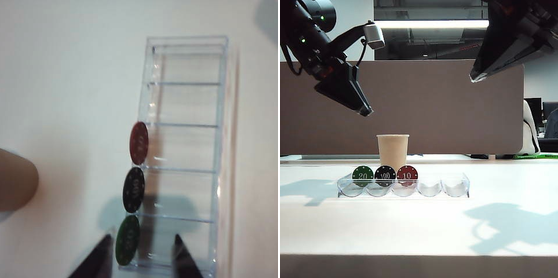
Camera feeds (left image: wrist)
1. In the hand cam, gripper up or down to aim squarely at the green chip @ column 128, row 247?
down
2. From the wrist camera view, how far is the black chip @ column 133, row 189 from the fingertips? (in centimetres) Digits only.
12.2
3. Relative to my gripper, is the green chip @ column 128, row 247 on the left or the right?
left
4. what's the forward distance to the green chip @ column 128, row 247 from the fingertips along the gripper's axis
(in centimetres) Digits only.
7.7
